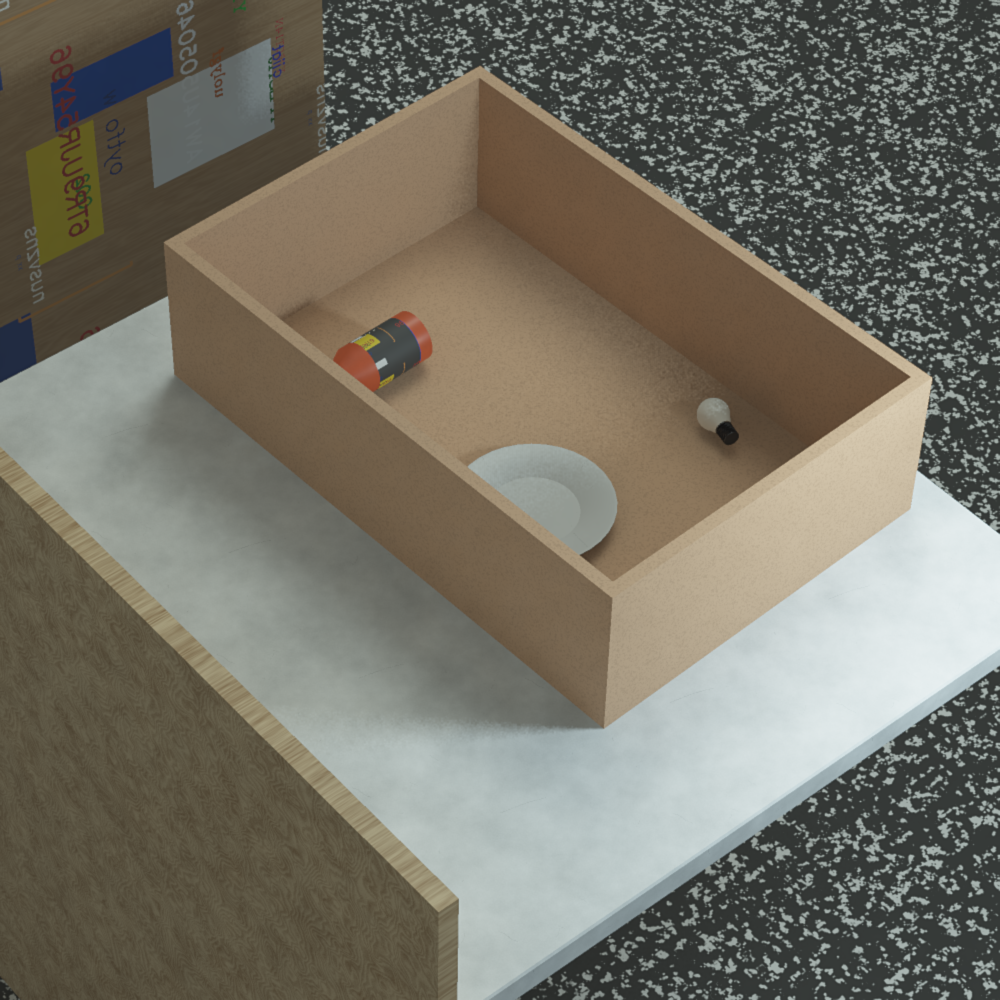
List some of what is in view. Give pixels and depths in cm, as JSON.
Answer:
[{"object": "bulb", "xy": [717, 419], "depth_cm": 291.8}]

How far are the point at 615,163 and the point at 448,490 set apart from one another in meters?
0.444

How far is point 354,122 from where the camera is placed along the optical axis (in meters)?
4.412

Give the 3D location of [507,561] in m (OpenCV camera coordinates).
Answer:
(0.007, 0.053, 2.669)

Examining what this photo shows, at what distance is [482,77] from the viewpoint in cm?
304.5

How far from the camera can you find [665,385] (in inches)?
117.52

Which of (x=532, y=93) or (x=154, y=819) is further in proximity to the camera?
(x=532, y=93)

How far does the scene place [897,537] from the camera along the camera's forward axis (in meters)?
2.854

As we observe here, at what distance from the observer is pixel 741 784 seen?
264.7 cm

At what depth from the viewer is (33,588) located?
2.703 metres

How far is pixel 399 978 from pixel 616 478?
2.064 feet

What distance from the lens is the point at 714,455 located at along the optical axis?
2.920m

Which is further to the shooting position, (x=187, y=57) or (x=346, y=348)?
(x=187, y=57)

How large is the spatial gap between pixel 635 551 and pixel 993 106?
1845 mm

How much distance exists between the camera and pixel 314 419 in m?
2.811

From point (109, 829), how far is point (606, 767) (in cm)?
49.7

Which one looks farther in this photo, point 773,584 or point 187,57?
point 187,57

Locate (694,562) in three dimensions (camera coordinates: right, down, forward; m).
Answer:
(0.167, 0.054, 2.632)
